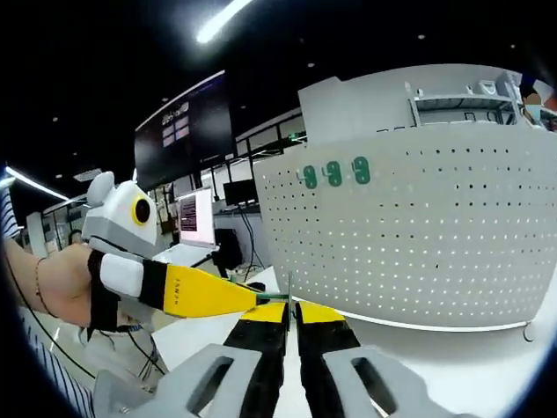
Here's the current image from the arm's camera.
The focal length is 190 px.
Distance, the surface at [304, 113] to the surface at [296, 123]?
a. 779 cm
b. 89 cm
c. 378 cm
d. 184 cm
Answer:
b.
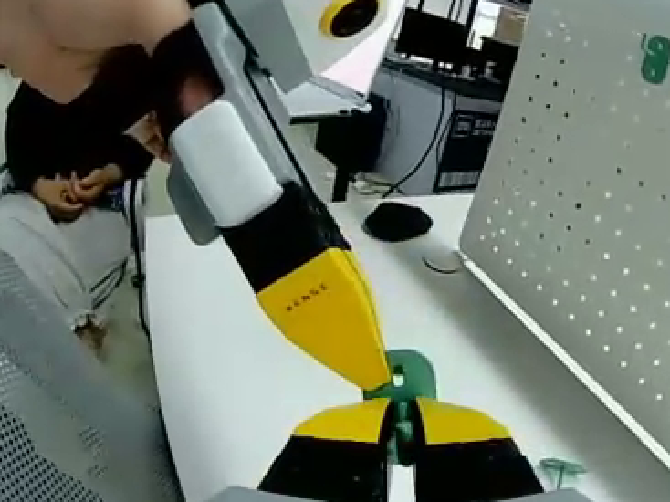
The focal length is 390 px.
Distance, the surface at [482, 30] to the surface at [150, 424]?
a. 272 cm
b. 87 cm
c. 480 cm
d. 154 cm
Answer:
c.
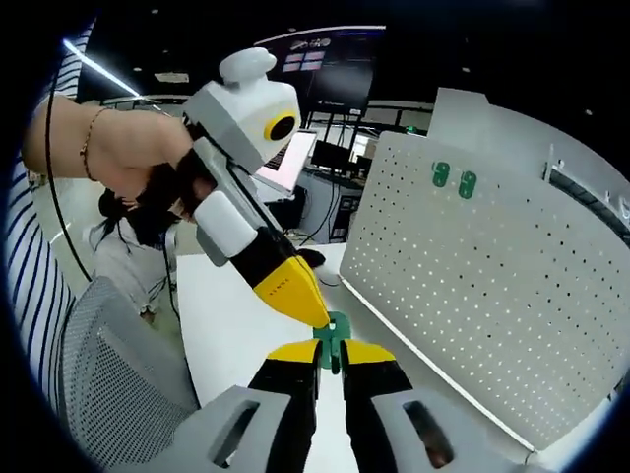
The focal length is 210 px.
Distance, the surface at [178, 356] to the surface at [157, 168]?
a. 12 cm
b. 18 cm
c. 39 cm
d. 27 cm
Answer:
d.
